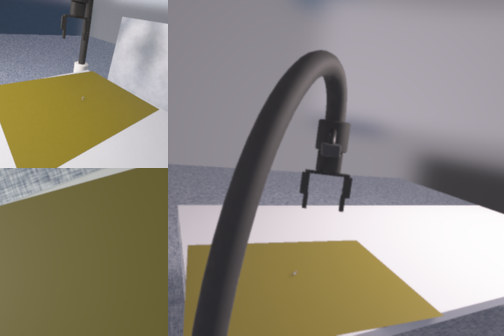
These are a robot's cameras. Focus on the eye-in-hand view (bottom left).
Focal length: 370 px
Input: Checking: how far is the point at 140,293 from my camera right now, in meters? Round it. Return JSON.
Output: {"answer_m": 0.34}
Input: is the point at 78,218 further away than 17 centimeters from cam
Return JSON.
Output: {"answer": true}
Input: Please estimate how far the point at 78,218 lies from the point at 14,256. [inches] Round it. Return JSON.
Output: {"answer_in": 3}
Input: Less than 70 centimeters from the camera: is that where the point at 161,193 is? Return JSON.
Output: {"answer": true}
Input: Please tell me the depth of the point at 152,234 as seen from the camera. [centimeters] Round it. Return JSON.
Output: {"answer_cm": 34}
